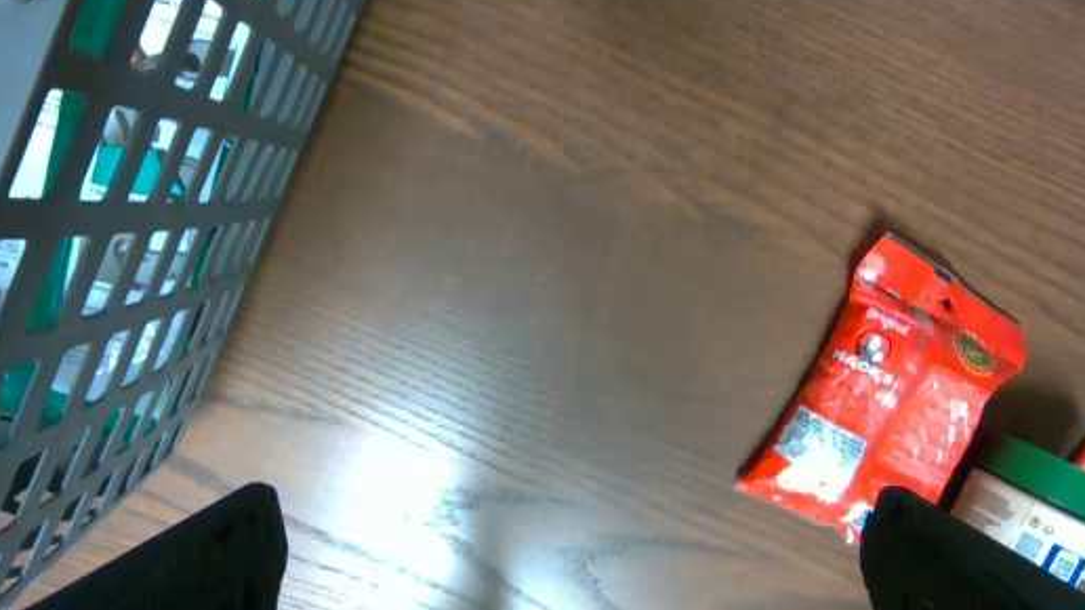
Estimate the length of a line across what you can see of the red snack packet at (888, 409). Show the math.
Real size ≈ 16.0 cm
Edge pixels: (825, 525), (958, 281)
Apparent size = √((958 - 825)² + (525 - 281)²) = 278 px
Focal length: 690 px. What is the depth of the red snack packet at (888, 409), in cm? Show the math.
Distance = focal length · real size / apparent size = 690 · 16.0 / 278 = 39.7 cm
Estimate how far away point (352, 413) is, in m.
0.397
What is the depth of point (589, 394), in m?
0.401
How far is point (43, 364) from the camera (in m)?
0.193
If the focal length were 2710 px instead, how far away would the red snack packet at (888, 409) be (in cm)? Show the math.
Distance = focal length · real size / apparent size = 2710 · 16.0 / 278 = 156.0 cm
